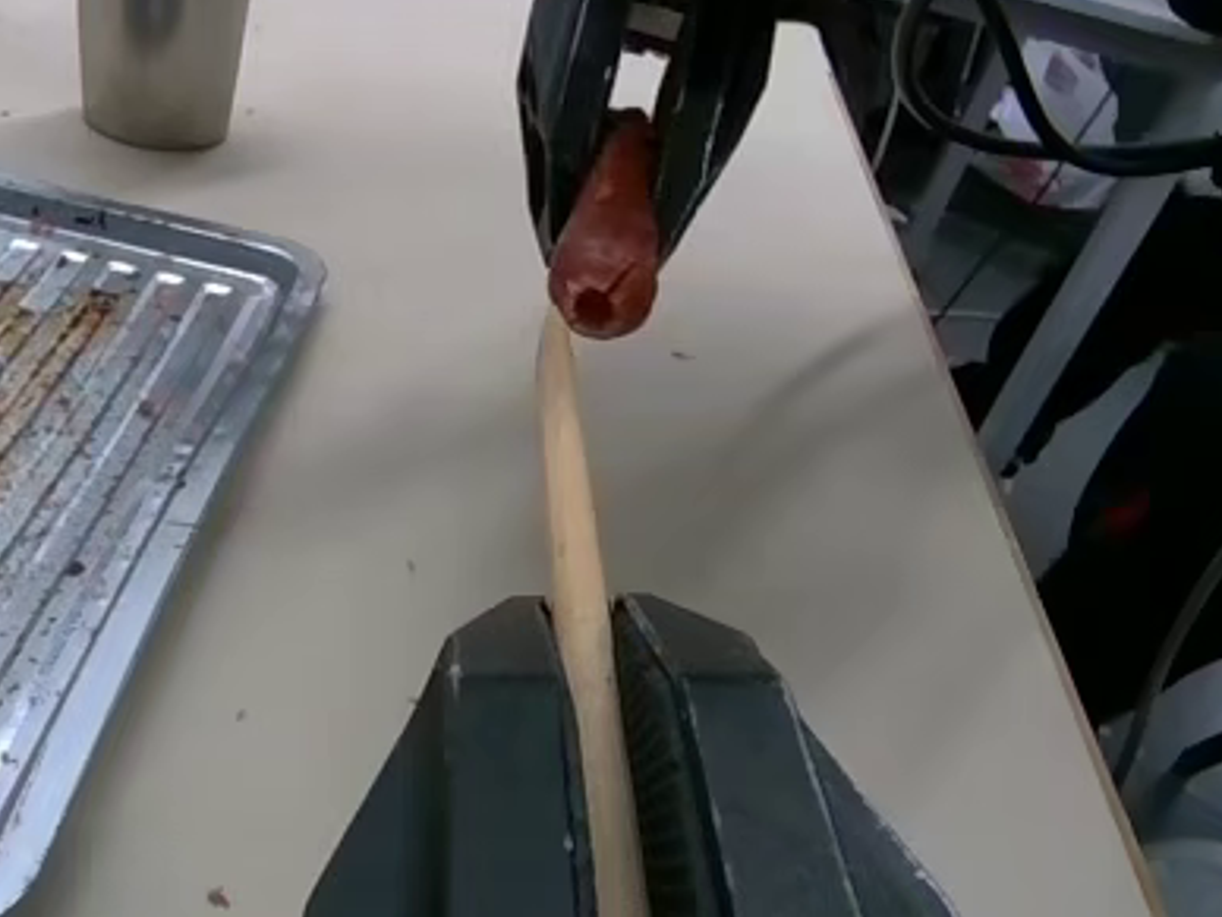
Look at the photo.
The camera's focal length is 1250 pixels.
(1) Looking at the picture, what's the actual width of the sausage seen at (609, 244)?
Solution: 1.3 cm
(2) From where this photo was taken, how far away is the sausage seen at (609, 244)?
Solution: 18.5 cm
